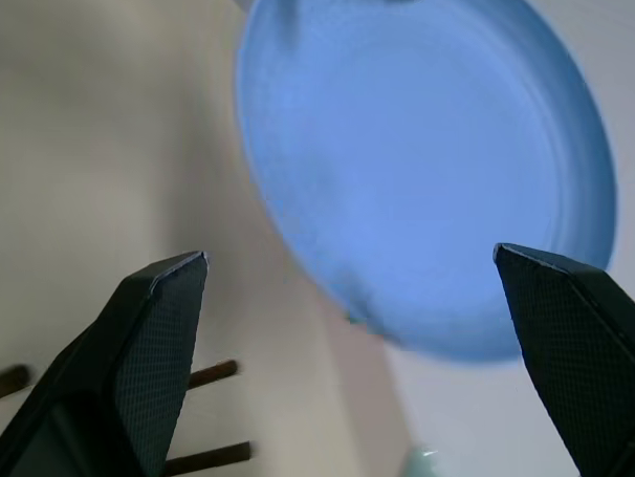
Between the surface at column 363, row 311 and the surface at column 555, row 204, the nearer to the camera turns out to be the surface at column 363, row 311.
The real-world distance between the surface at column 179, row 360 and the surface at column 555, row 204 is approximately 0.195 meters.
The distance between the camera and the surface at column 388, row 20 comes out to 0.202 meters.
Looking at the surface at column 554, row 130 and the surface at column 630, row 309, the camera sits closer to the surface at column 630, row 309.
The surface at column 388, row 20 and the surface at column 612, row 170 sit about 0.137 meters from each other.
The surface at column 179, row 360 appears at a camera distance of 0.083 meters.
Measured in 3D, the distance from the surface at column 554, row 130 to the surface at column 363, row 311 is 0.146 meters.
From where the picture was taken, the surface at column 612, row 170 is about 0.211 meters away.
